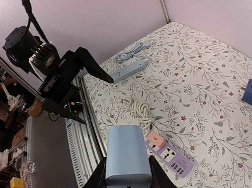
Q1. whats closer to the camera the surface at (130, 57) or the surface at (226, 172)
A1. surface at (226, 172)

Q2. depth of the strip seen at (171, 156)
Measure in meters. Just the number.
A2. 0.326

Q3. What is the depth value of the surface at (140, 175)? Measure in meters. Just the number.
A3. 0.064

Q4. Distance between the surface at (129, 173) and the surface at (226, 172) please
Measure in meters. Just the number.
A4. 0.376

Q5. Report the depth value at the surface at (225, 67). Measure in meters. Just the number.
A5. 0.436

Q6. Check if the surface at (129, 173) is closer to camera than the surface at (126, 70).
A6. yes

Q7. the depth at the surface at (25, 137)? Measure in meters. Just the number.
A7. 0.712

